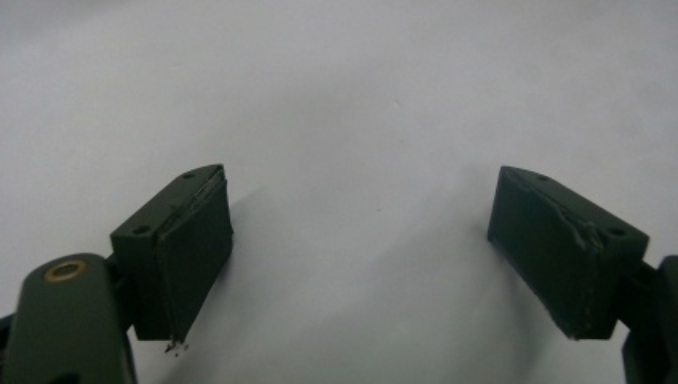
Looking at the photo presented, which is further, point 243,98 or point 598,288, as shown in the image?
point 243,98

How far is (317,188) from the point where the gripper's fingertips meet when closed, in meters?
0.012

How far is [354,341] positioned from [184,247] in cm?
5.1

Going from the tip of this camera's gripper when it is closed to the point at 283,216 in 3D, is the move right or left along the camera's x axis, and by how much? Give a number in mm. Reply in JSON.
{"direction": "left", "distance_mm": 22}

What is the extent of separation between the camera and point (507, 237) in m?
0.088

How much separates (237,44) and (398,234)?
0.318ft

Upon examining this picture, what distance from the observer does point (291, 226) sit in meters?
0.106

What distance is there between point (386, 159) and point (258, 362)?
0.234 feet

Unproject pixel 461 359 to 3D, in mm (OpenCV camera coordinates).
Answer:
(32, 44, 91)

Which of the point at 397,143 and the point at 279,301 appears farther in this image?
the point at 397,143

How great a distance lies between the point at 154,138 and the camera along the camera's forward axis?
0.117 m

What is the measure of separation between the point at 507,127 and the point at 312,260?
8.2cm

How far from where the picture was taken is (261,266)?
0.329ft

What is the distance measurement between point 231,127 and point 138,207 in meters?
0.039

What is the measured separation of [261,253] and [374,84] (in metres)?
0.074

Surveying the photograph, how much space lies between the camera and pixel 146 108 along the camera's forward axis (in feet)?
0.402

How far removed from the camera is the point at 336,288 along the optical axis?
0.322 feet

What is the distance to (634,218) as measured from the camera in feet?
0.354

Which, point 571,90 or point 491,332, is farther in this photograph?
point 571,90

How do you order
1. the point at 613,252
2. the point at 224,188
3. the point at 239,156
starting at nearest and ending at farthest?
the point at 613,252, the point at 224,188, the point at 239,156

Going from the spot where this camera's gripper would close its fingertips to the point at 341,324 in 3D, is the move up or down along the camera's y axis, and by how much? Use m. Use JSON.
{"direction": "down", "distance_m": 0.040}

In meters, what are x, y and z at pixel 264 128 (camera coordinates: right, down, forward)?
(-0.026, -0.022, 0.120)

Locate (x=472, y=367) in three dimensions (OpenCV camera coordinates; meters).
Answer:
(0.035, 0.046, 0.090)

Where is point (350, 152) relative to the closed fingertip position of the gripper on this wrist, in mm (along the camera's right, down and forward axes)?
(-1, -9, 9)

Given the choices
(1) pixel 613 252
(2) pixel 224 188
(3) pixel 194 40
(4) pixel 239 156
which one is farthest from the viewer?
(3) pixel 194 40

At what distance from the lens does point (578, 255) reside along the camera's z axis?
65 millimetres

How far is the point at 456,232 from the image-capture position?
105 millimetres
